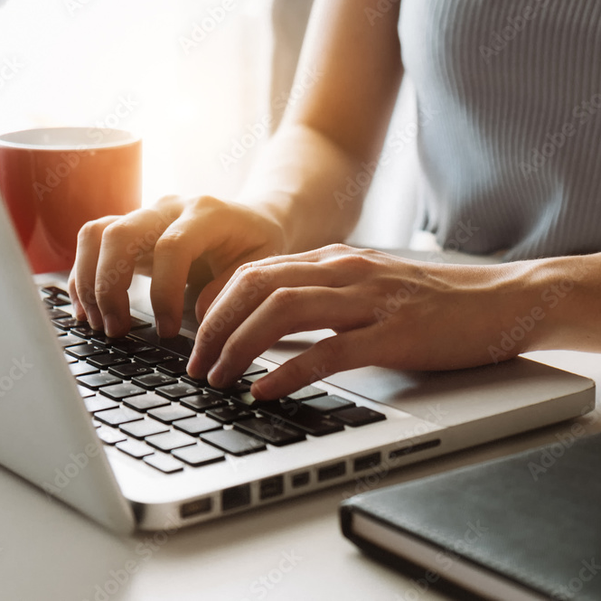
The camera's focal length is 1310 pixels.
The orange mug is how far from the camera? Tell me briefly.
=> The orange mug sits about 0.818 m away.
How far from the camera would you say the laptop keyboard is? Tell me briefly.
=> Approximately 0.569 m.
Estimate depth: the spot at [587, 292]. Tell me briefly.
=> I'd estimate 0.666 m.
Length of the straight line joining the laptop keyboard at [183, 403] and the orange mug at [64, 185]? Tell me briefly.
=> Estimated: 0.292 m.
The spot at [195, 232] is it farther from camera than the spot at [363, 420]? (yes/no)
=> Yes
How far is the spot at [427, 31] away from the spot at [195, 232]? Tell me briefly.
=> Best guess: 0.297 m.
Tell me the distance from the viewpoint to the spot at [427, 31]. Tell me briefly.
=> Roughly 0.932 m.
